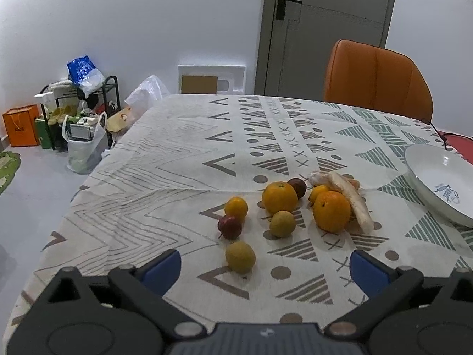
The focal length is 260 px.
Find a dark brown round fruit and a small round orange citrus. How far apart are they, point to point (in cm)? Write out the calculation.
Dark brown round fruit: at (228, 225), depth ≈ 24.8 cm
Small round orange citrus: at (332, 209), depth ≈ 26.4 cm
Difference in the image plane ≈ 10.5 cm
Depth difference = 26.4 - 24.8 = 1.6 cm
Straight-line distance = √(difference in the image plane² + depth difference²) = √(10.5² + 1.6²) = 10.6 cm
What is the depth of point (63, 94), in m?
1.374
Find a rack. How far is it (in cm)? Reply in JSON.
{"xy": [108, 85], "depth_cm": 148.9}
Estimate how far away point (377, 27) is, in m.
1.484
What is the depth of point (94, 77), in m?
1.394
